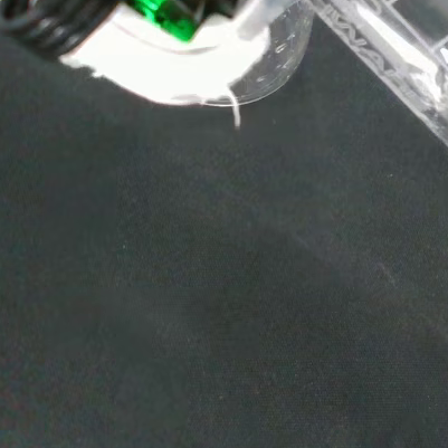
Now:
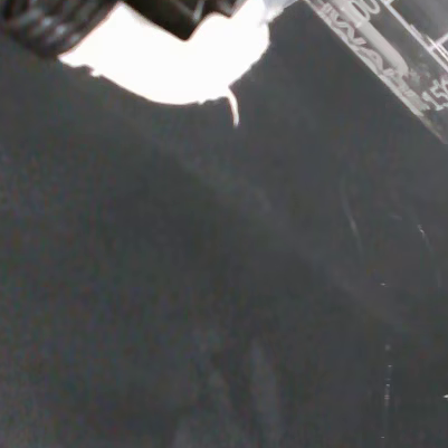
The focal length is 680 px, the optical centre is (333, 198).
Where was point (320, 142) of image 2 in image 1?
[447, 210]
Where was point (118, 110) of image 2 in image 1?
[232, 195]
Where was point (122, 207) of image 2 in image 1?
[239, 290]
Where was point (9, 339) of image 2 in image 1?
[128, 434]
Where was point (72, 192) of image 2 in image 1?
[189, 278]
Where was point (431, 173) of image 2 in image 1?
out of view
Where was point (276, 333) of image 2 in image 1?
[422, 431]
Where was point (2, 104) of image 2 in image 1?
[125, 199]
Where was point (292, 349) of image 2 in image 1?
out of view
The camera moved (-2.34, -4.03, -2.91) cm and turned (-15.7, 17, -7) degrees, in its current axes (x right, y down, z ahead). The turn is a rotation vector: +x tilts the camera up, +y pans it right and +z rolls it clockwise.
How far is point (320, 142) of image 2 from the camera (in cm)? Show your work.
Match in image 1: (447, 210)
Lens distortion: small
Without the rotation = (447, 210) rotated by (15.7, -17, 7) degrees = (253, 21)
Disparity in y = 21 - 142 = -121 px
Pixels from centre = 21 - 198 = -177 px
Depth = (focal length * move down - pixels from centre * move ahead) / disparity = (680 * (-4.03) - (-177) * (-2.91)) / (-121) = (-2740.4 - 515.07) / (-121) = -3255.47 / (-121) = 26.9 cm
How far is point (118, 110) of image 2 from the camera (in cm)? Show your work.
Match in image 1: (232, 195)
Lens distortion: small
Without the rotation = (232, 195) rotated by (15.7, -17, 7) degrees = (12, -35)
Disparity in y = -35 - 110 = -145 px
Pixels from centre = -35 - 198 = -233 px
Depth = (focal length * move down - pixels from centre * move ahead) / disparity = (680 * (-4.03) - (-233) * (-2.91)) / (-145) = (-2740.4 - 678.03) / (-145) = -3418.43 / (-145) = 23.6 cm
